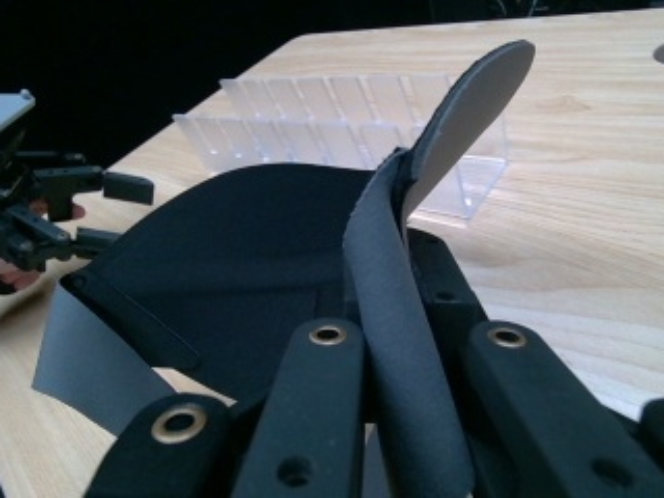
- the spot at (648,364) depth estimate: 7.2 inches
- nearest pick (the spot at (646,243), the spot at (563,57)): The spot at (646,243)
- the spot at (548,283) to the spot at (293,52) straight line: 21.7 inches
- the spot at (640,81) ↔ the spot at (133,324) distance: 14.7 inches
